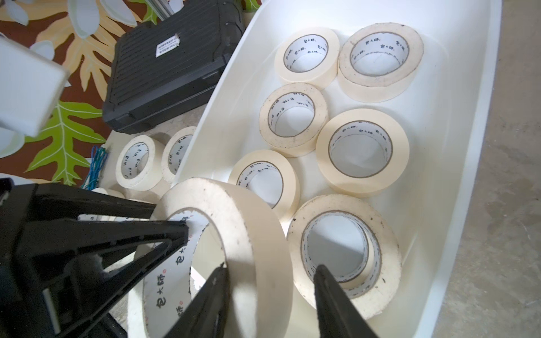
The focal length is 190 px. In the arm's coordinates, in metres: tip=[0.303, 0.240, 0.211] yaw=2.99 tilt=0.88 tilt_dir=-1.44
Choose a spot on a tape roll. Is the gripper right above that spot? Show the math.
Tape roll: pixel (382, 52)
Going straight down, the gripper lands at: (270, 277)
Error right in the picture ≈ 0.139 m
Error up in the picture ≈ 0.311 m
Picture right, in the arm's axes = (cos(yaw), sin(yaw)) = (cos(2.99), sin(2.99)) = (-0.989, 0.151)
Picture up, in the arm's axes = (-sin(yaw), cos(yaw)) = (-0.151, -0.989)
Move = error right × picture right + error up × picture up = 0.139 × (-0.989, 0.151) + 0.311 × (-0.151, -0.989) = (-0.184, -0.287) m
Target = tip + move = (0.303, 0.240) + (-0.184, -0.287) = (0.119, -0.047) m
Length of the move = √((-0.184)² + (-0.287)²) = 0.341 m
Lined up (within 0.02 m)? 0.341 ≥ 0.02, so no
